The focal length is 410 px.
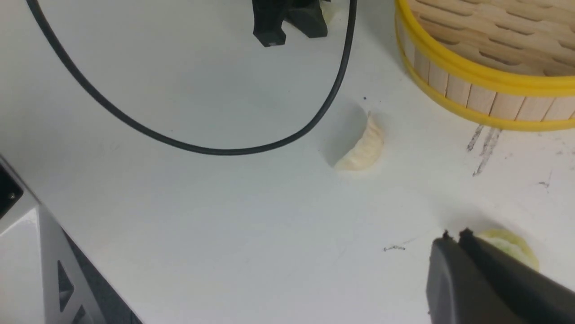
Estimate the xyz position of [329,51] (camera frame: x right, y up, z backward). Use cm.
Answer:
(3.4, 12.1, -41.5)

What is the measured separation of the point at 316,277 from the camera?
1.086 feet

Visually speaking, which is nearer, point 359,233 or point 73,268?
point 359,233

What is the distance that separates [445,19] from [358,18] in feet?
0.316

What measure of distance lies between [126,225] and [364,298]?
0.240m

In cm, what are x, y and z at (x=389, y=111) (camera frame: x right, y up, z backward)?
(8.5, 5.2, -37.0)

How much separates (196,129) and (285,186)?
4.72 inches

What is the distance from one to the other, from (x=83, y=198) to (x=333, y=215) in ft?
0.885

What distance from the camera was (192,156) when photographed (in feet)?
1.344

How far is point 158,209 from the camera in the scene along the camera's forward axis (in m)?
0.398

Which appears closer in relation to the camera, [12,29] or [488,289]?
[488,289]

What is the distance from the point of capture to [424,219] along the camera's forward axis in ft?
1.066

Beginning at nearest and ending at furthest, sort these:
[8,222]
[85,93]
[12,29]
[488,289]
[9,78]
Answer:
[488,289], [8,222], [85,93], [9,78], [12,29]

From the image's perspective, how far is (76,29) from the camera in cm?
55.1

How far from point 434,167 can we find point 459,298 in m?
0.269

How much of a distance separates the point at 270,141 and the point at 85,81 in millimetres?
267

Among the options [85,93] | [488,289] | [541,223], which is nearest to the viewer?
[488,289]

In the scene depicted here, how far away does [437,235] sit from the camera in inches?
12.52

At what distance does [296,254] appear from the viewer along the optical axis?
0.343 metres

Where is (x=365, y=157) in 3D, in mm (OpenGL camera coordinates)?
(59, 10, -345)

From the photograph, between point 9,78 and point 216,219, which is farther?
point 9,78

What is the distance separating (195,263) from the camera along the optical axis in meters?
0.366

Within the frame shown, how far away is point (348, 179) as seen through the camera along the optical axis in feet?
1.163
